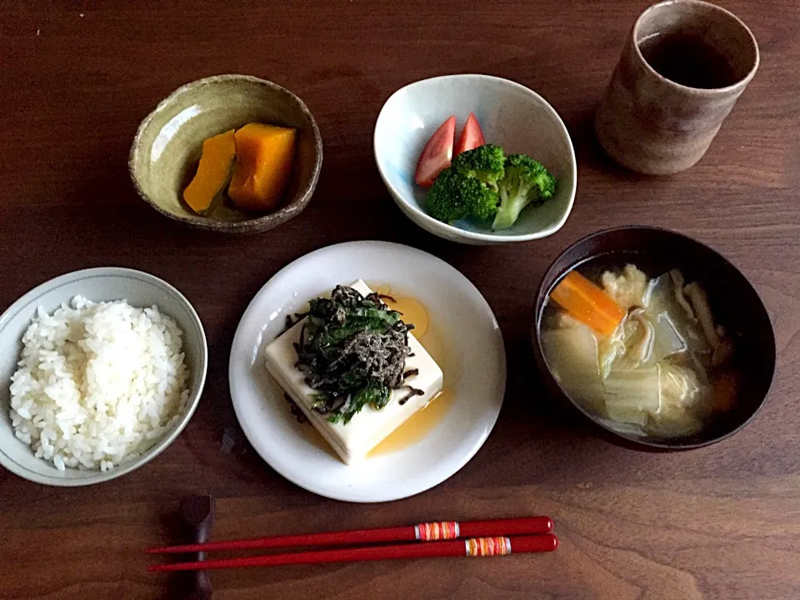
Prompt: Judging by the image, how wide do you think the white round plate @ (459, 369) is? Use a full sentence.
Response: Width-wise, the white round plate @ (459, 369) comes in at 15.6 centimetres.

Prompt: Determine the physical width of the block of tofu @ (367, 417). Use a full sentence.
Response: To grasp the block of tofu @ (367, 417), the gripper must open about 8.8 centimetres.

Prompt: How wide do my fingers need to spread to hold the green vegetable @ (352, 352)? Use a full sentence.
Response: A gripper closing on the green vegetable @ (352, 352) needs an opening of about 6.1 centimetres.

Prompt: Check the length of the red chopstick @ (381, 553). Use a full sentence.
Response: A ruler laid along the red chopstick @ (381, 553) would read about 21.7 centimetres.

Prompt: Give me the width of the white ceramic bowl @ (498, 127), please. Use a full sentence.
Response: The span of the white ceramic bowl @ (498, 127) from edge to edge is 12.9 centimetres.

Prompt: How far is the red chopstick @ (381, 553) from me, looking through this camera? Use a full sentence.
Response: The red chopstick @ (381, 553) is at a depth of 49.6 centimetres.

